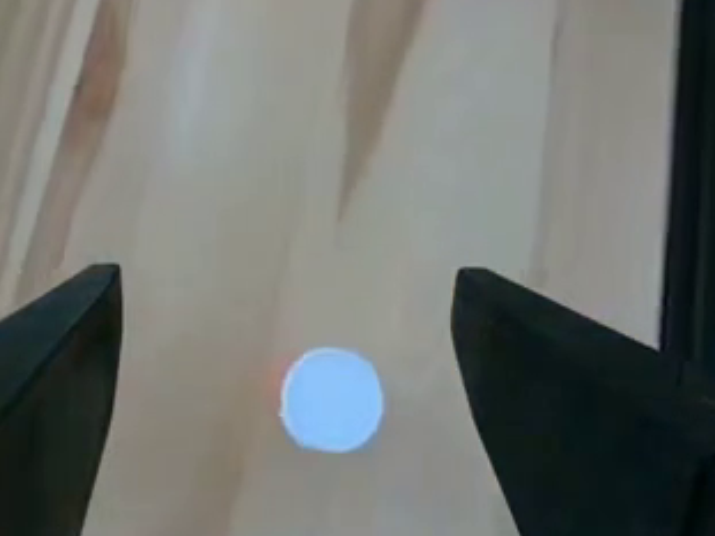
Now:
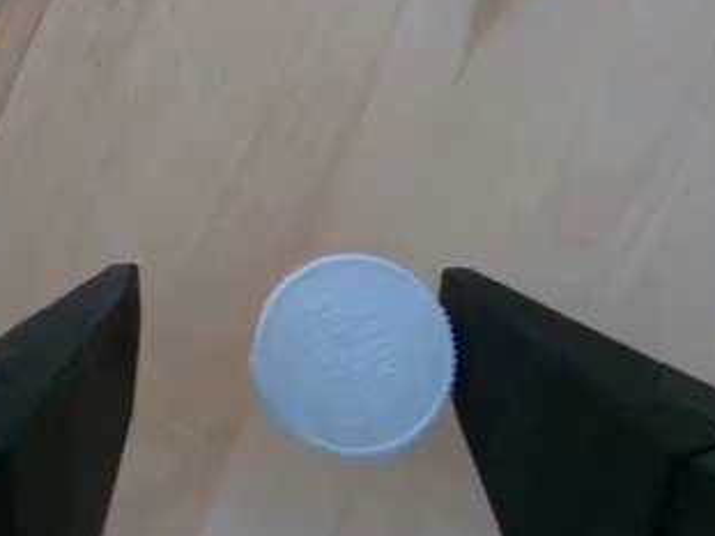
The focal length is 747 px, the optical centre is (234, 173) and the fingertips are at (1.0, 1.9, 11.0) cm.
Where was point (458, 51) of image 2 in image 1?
[334, 220]
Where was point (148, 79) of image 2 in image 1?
[147, 257]
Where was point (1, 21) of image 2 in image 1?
[39, 237]
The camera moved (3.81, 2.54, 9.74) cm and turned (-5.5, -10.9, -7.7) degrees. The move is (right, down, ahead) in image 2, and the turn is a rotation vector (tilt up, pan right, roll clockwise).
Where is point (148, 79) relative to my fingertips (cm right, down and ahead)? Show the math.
Match in image 1: (147, 257)
Lens distortion: small
With the camera's turn undone = (147, 257) rotated by (5.5, 10.9, 7.7) degrees = (284, 182)
Disparity in x = 284 - 148 = 136 px
Pixels from centre = 284 - 234 = 50 px
Depth = (focal length · move right - pixels from centre · move ahead) / disparity = (747 · 3.81 - 50 · 9.74) / 136 = (2846.07 - 487) / 136 = 2359.07 / 136 = 17.3 cm
Right of the camera = (x - centre x) · depth / focal length = (148 - 234) · 17.3 / 747 = -2.0 cm
Down from the camera = (y - centre y) · depth / focal length = (79 - 173) · 17.3 / 747 = -2.2 cm
From the fingertips = (right, down, depth) - fingertips = (-2.0, -2.2, 17.3) - (1.0, 1.9, 11.0) = (-3.0, -4.1, 6.3) cm
Would closing now pinch that exact spot? no
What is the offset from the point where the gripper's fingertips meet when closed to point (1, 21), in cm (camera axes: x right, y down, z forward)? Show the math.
Match in image 1: (39, 237)
Lens distortion: small
With the camera's turn undone = (39, 237) rotated by (5.5, 10.9, 7.7) degrees = (183, 148)
Disparity in x = 183 - 1 = 182 px
Pixels from centre = 183 - 234 = -51 px
Depth = (focal length · move right - pixels from centre · move ahead) / disparity = (747 · 3.81 - (-51) · 9.74) / 182 = (2846.07 - (-496.74)) / 182 = 3342.81 / 182 = 18.4 cm
Right of the camera = (x - centre x) · depth / focal length = (1 - 234) · 18.4 / 747 = -5.7 cm
Down from the camera = (y - centre y) · depth / focal length = (21 - 173) · 18.4 / 747 = -3.7 cm
From the fingertips = (right, down, depth) - fingertips = (-5.7, -3.7, 18.4) - (1.0, 1.9, 11.0) = (-6.7, -5.6, 7.4) cm
Would closing now pinch that exact spot? no
